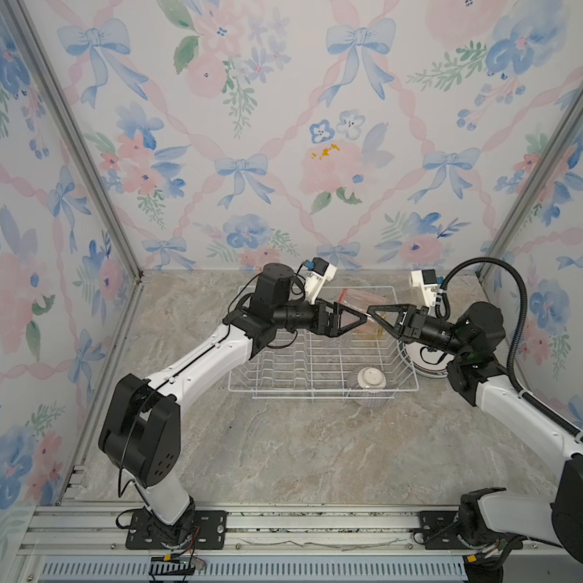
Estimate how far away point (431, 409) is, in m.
0.93
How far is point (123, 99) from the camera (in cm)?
84.4
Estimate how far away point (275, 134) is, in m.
0.92
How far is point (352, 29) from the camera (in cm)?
75.5
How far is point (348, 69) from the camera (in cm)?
80.9
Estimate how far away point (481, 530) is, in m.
0.65
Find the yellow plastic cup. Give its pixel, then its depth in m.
(376, 333), 0.709 m
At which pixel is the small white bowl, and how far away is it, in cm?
(369, 377), 90.2 cm
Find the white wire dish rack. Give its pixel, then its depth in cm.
(368, 355), 102.7 cm
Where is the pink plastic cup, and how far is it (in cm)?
(357, 299), 116.6 cm
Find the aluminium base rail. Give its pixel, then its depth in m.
(55, 530), 0.767 m
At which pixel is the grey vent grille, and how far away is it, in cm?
(77, 569), 71.7 cm
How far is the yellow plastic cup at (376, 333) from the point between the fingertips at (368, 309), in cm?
5.0
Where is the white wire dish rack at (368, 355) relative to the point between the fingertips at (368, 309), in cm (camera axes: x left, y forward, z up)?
-6.9, 31.0, -13.0
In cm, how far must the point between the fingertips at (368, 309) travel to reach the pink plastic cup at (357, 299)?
45.4
